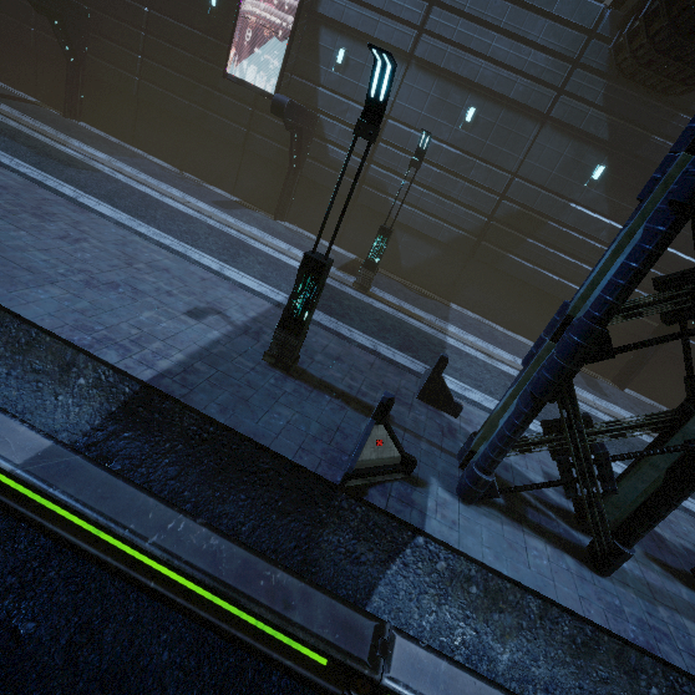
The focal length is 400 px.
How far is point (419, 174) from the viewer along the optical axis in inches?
697

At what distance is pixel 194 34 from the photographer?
18166 millimetres

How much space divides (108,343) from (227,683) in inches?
213

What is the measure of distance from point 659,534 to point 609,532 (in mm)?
3493

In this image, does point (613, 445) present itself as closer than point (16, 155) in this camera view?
Yes

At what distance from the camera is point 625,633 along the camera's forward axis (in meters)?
5.91

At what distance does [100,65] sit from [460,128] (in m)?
17.6

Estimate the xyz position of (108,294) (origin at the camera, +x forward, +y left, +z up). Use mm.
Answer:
(8302, 4925, 1082)

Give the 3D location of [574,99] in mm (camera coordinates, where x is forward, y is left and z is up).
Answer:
(15565, -8836, 9633)

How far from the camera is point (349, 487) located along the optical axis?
6276 millimetres

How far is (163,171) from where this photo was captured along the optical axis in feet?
62.5

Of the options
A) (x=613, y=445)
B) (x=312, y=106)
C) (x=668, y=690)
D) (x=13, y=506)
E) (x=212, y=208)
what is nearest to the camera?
(x=13, y=506)

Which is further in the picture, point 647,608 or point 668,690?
point 647,608

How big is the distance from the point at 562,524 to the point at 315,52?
1959 cm

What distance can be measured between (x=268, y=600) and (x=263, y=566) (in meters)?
0.43

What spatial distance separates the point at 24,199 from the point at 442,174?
584 inches

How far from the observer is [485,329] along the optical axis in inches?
692

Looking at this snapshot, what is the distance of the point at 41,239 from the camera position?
9141 mm

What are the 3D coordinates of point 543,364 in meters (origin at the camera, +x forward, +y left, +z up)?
(6.24, -3.09, -0.27)

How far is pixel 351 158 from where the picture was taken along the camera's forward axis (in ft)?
59.7

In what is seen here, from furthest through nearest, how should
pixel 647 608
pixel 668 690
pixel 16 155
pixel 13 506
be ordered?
pixel 16 155 → pixel 647 608 → pixel 668 690 → pixel 13 506

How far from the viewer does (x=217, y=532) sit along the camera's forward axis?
519cm

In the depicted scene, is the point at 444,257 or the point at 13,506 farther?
the point at 444,257
